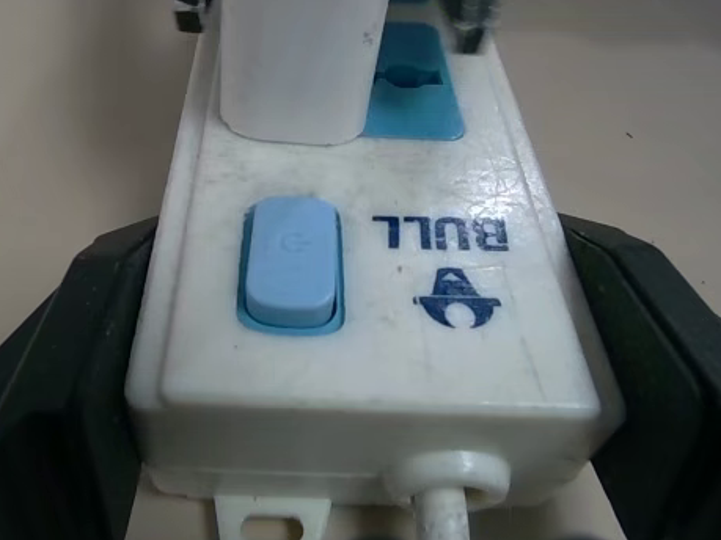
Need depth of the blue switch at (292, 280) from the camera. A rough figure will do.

8 centimetres

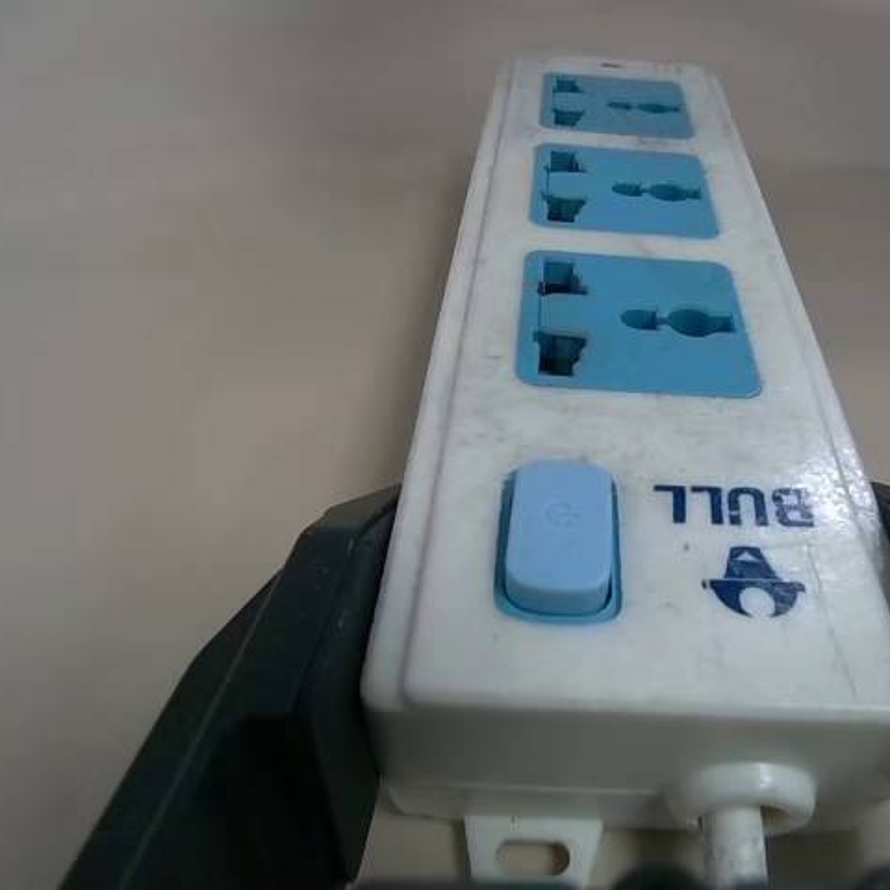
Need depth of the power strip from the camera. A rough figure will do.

7 centimetres

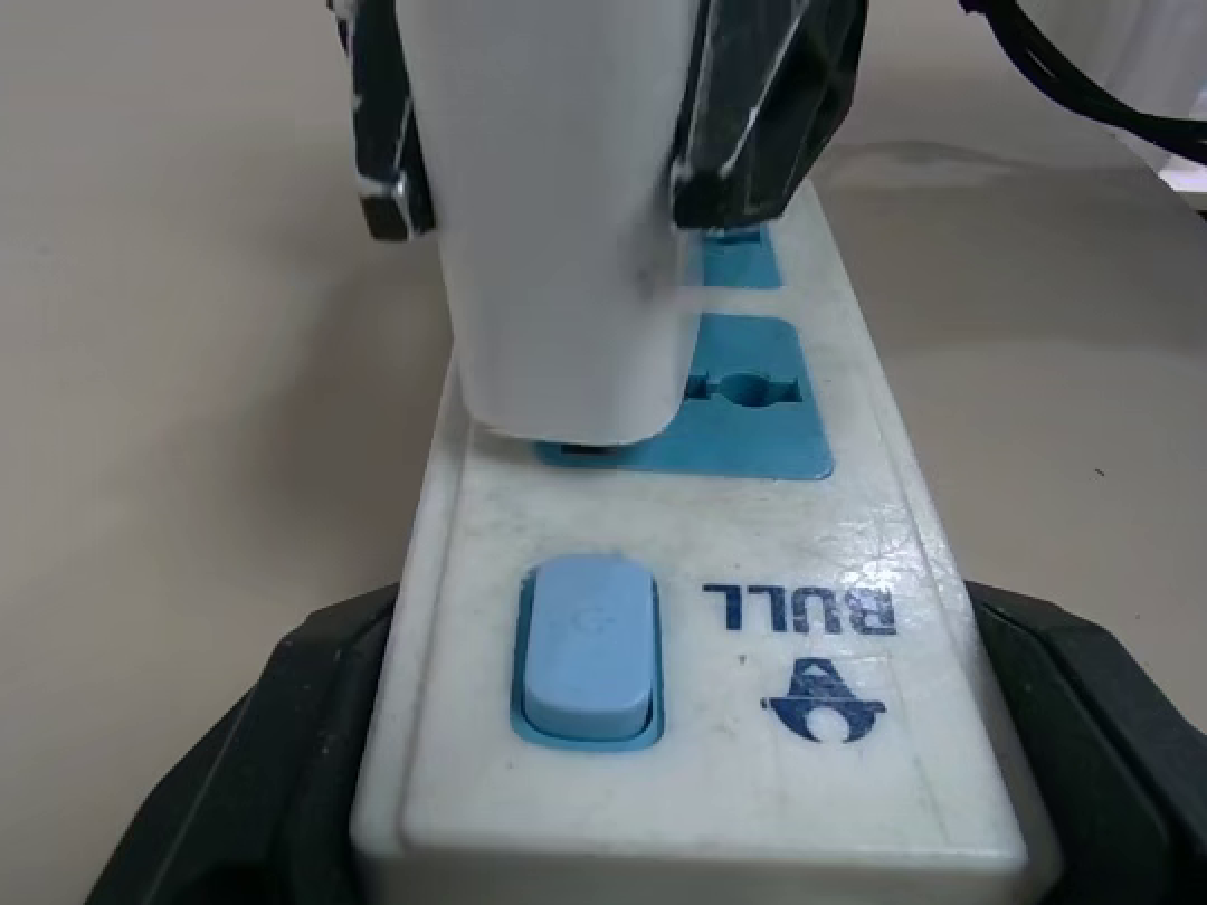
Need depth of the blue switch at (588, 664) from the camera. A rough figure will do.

8 centimetres

